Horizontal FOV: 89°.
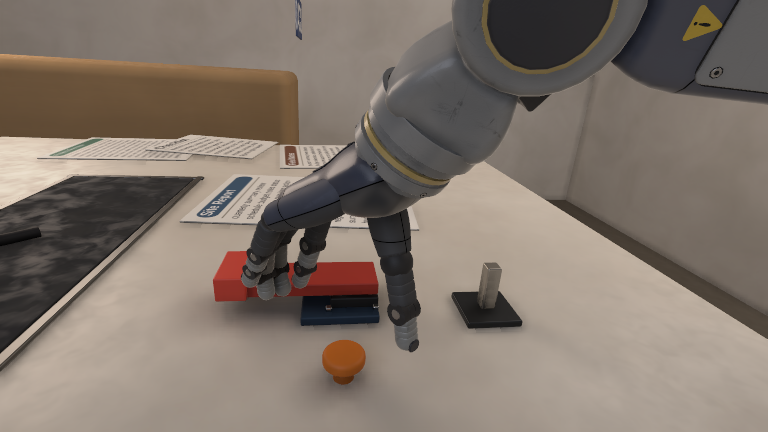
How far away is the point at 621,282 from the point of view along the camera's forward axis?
51.7cm

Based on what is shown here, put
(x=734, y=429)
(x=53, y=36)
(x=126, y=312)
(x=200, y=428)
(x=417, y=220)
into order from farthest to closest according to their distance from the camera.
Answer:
(x=53, y=36), (x=417, y=220), (x=126, y=312), (x=734, y=429), (x=200, y=428)

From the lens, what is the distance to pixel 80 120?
4.337ft

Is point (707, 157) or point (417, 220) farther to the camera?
point (707, 157)

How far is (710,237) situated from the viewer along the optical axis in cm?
212.8

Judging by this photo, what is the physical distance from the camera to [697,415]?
31.6 cm

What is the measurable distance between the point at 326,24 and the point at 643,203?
2429 millimetres

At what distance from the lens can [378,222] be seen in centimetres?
25.4

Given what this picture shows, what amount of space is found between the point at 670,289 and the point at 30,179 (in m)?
1.107

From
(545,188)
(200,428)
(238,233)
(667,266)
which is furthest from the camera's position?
(545,188)

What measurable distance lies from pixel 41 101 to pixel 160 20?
1548mm

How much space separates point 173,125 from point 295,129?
0.468 meters

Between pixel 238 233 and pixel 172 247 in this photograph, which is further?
pixel 238 233

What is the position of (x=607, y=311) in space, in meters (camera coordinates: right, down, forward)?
(0.257, 0.110, 0.451)

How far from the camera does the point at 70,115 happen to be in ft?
4.305

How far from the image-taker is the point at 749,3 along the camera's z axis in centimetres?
12.8

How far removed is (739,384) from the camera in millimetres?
352

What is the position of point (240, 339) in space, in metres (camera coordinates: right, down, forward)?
(-0.135, 0.116, 0.369)

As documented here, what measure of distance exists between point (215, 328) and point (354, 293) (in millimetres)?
139

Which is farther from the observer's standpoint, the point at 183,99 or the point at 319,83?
the point at 319,83

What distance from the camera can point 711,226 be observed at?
2.123 metres

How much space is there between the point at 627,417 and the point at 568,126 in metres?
3.265

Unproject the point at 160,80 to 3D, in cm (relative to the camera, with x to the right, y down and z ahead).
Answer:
(-74.9, -45.4, 131.2)
